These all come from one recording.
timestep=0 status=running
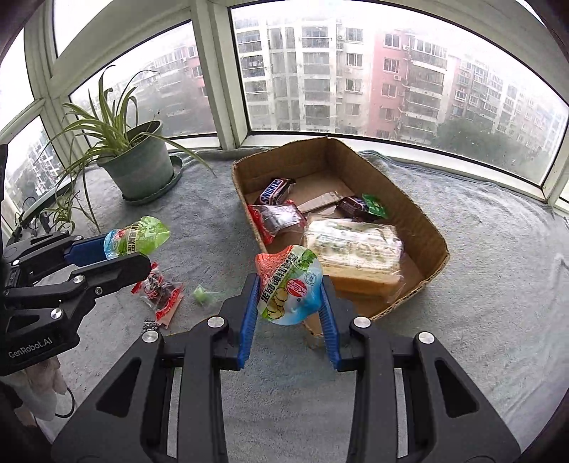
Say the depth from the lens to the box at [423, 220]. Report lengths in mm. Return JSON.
{"answer_mm": 208}
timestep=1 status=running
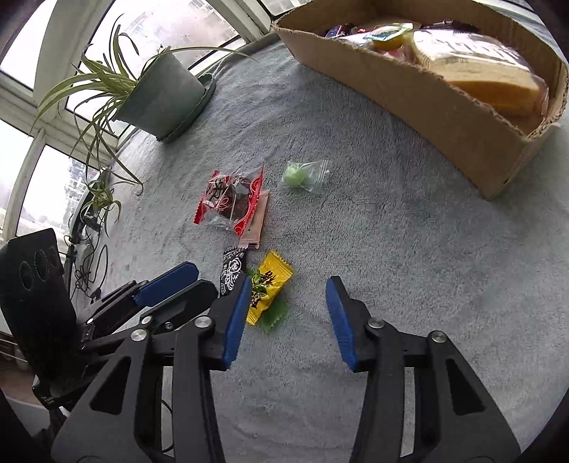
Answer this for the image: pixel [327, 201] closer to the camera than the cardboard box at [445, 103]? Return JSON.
{"answer": false}
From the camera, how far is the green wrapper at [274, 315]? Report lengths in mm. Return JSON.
{"answer_mm": 138}
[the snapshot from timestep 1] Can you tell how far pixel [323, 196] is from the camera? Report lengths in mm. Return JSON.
{"answer_mm": 148}
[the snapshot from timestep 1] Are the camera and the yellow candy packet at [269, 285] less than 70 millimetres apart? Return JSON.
{"answer": false}
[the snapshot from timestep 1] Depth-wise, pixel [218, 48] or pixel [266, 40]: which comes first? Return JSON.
{"answer": "pixel [218, 48]"}
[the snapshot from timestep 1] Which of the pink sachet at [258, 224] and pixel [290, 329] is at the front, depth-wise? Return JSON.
{"answer": "pixel [290, 329]"}
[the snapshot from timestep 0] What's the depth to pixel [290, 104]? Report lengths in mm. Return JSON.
{"answer_mm": 381}
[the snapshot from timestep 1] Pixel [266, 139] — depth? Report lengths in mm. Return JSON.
{"answer_mm": 196}
